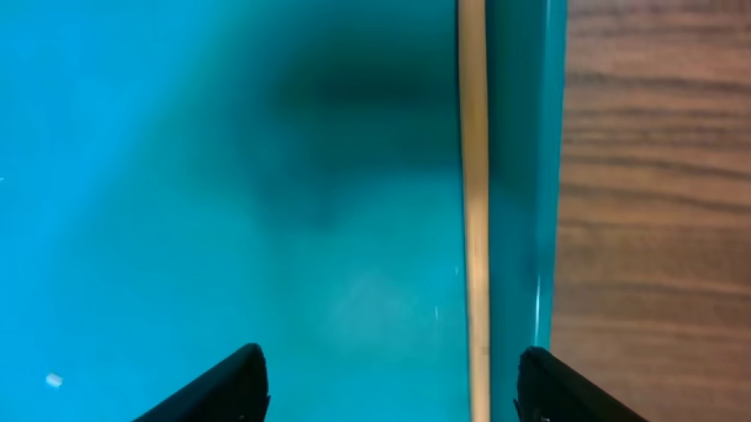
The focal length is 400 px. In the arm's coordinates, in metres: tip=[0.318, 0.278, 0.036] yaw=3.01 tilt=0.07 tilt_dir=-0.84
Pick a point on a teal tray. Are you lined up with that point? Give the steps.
Teal tray: pixel (231, 198)
Spot straight below the gripper: (397, 283)
Offset right in the image ~ -0.052 m
Offset up in the image ~ 0.028 m
Image right, in the arm's axes = (cos(yaw), sin(yaw)) = (cos(3.01), sin(3.01)) = (-0.991, 0.131)
Image up, in the arm's axes = (-sin(yaw), cos(yaw)) = (-0.131, -0.991)
Move = offset right * image right + offset up * image up = -0.052 * (-0.991, 0.131) + 0.028 * (-0.131, -0.991) = (0.048, -0.035) m
New position = tip + move = (0.318, 0.278) + (0.048, -0.035) = (0.366, 0.243) m
Distance to move = sqrt(0.048**2 + (-0.035)**2) = 0.059 m
Lined up (within 0.02 m)? 0.059 >= 0.02, so no
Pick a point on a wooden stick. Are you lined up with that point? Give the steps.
Wooden stick: pixel (472, 67)
Spot straight below the gripper: (397, 283)
Offset right in the image ~ 0.018 m
Offset up in the image ~ 0.067 m
Image right, in the arm's axes = (cos(yaw), sin(yaw)) = (cos(3.01), sin(3.01)) = (-0.991, 0.131)
Image up, in the arm's axes = (-sin(yaw), cos(yaw)) = (-0.131, -0.991)
Move = offset right * image right + offset up * image up = 0.018 * (-0.991, 0.131) + 0.067 * (-0.131, -0.991) = (-0.027, -0.064) m
New position = tip + move = (0.318, 0.278) + (-0.027, -0.064) = (0.291, 0.214) m
Distance to move = sqrt((-0.027)**2 + (-0.064)**2) = 0.069 m
Lined up (within 0.02 m)? 0.069 >= 0.02, so no
